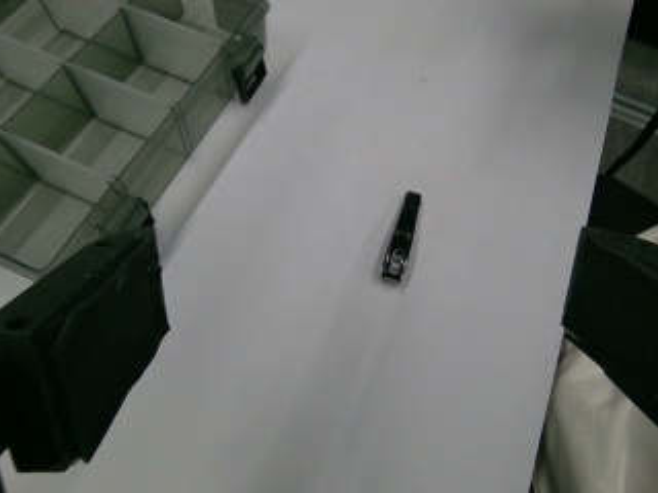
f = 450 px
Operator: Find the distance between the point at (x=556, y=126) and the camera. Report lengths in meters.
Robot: 0.286 meters
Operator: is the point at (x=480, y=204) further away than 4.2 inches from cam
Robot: yep
